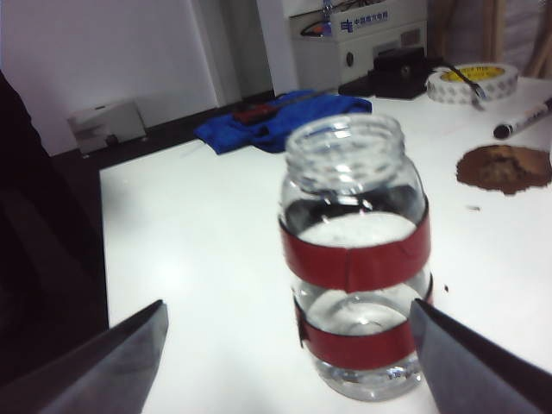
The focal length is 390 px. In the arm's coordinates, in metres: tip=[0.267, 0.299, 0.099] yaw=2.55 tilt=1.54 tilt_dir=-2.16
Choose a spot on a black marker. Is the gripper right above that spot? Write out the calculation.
Black marker: at (504, 129)
Where the gripper would land: below the image
Error right in the image ≈ 0.223 m
Error up in the image ≈ 0.333 m
Image right, in the arm's axes = (cos(yaw), sin(yaw)) = (cos(2.55), sin(2.55)) = (-0.830, 0.558)
Image up, in the arm's axes = (-sin(yaw), cos(yaw)) = (-0.558, -0.830)
Move = error right · image right + error up · image up = 0.223 · (-0.830, 0.558) + 0.333 · (-0.558, -0.830) = (-0.371, -0.152) m
Target = tip + move = (0.267, 0.299) + (-0.371, -0.152) = (-0.104, 0.147) m
Length of the move = √((-0.371)² + (-0.152)²) = 0.401 m
Lined up (within 0.02 m)? 0.401 ≥ 0.02, so no
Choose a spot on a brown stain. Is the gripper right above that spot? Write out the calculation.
Brown stain: at (506, 168)
Where the gripper would land: below the image
Error right in the image ≈ 0.196 m
Error up in the image ≈ 0.266 m
Image right, in the arm's axes = (cos(yaw), sin(yaw)) = (cos(2.55), sin(2.55)) = (-0.830, 0.558)
Image up, in the arm's axes = (-sin(yaw), cos(yaw)) = (-0.558, -0.830)
Move = error right · image right + error up · image up = 0.196 · (-0.830, 0.558) + 0.266 · (-0.558, -0.830) = (-0.311, -0.111) m
Target = tip + move = (0.267, 0.299) + (-0.311, -0.111) = (-0.044, 0.188) m
Length of the move = √((-0.311)² + (-0.111)²) = 0.330 m
Lined up (within 0.02 m)? 0.330 ≥ 0.02, so no
